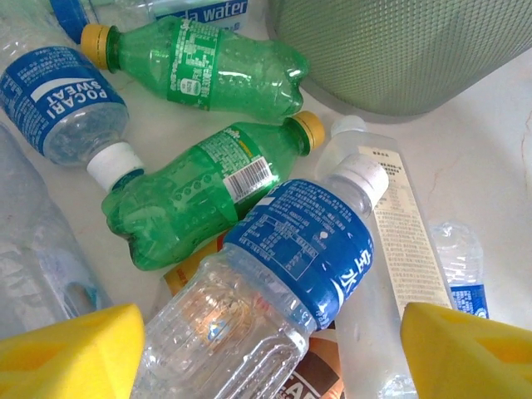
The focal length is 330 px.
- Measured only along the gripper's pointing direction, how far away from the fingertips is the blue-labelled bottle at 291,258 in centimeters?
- 4.1 cm.
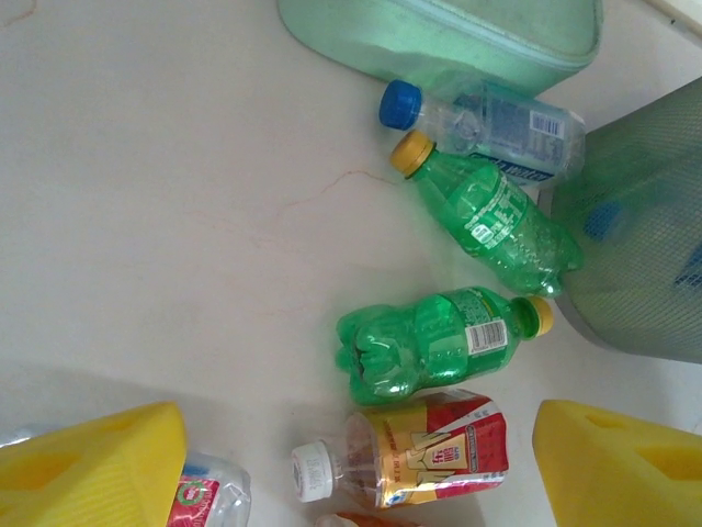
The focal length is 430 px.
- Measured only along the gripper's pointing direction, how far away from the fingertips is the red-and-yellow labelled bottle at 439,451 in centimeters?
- 11.1 cm.
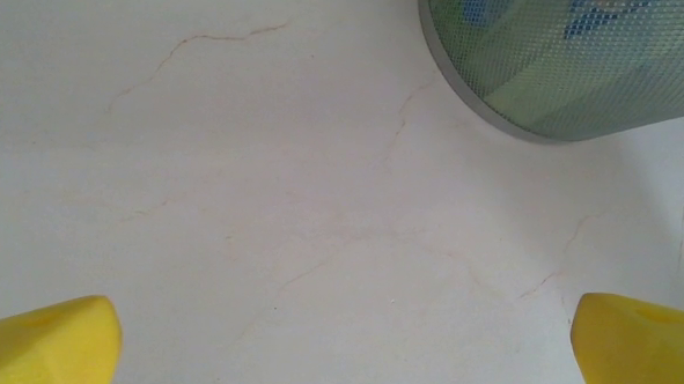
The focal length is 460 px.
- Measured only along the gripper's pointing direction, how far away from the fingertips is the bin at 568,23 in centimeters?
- 17.7 cm.
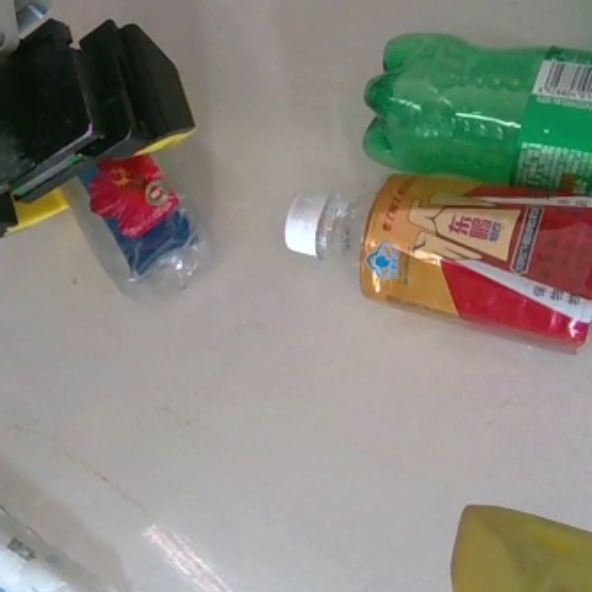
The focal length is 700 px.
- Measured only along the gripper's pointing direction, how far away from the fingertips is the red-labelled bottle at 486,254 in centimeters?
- 17.5 cm.
